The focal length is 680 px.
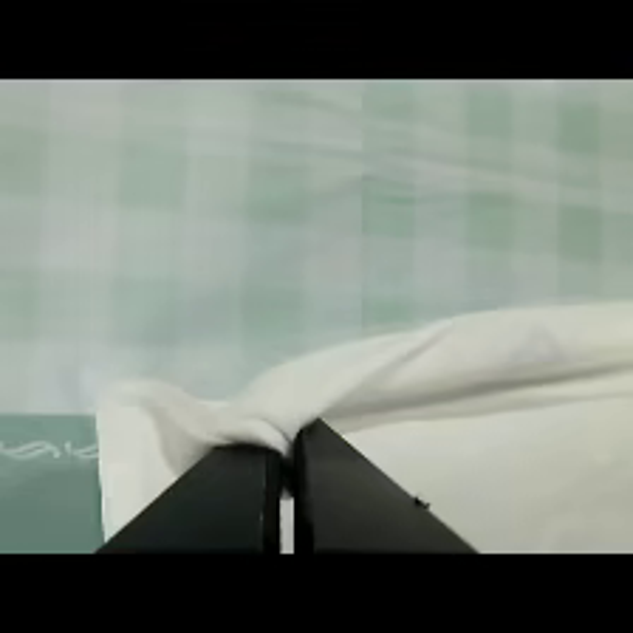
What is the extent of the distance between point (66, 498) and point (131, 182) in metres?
0.184

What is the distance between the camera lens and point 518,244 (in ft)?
1.566

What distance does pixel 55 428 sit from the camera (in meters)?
0.375

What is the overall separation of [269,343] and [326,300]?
0.046m

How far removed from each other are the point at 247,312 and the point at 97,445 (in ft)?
0.380

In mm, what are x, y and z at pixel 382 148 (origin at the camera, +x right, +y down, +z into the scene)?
(59, -120, 453)

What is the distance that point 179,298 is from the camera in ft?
1.317

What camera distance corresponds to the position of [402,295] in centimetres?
44.6

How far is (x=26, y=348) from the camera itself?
0.374 meters

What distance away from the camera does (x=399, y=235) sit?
450 millimetres

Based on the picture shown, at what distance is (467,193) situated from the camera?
0.469 metres

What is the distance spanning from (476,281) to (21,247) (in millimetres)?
289

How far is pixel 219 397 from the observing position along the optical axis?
1.325ft

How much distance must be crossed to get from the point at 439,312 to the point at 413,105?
143 millimetres

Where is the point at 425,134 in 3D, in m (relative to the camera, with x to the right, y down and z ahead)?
(0.089, -0.132, 0.464)

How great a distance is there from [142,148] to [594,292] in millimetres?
331

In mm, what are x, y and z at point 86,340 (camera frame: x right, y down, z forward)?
(-118, 7, 383)

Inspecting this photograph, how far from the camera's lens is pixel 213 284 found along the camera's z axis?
40.8 centimetres
